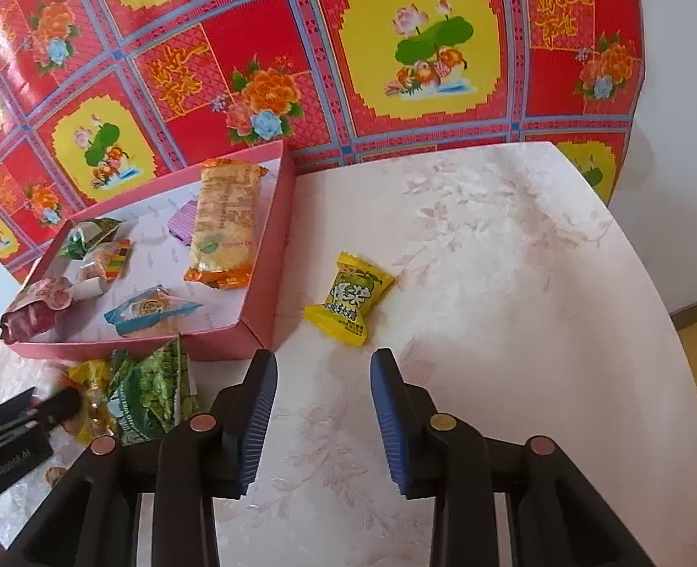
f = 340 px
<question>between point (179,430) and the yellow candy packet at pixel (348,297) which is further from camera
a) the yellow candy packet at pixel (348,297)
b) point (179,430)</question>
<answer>a) the yellow candy packet at pixel (348,297)</answer>
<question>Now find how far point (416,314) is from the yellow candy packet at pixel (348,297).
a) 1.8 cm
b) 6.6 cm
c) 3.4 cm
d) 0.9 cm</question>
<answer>c) 3.4 cm</answer>
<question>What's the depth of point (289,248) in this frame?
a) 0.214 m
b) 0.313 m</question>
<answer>a) 0.214 m</answer>
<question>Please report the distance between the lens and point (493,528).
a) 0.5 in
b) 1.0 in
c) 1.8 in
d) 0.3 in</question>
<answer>c) 1.8 in</answer>
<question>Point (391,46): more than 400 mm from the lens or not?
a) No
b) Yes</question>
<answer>a) No</answer>
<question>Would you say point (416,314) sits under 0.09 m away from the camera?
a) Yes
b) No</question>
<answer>b) No</answer>
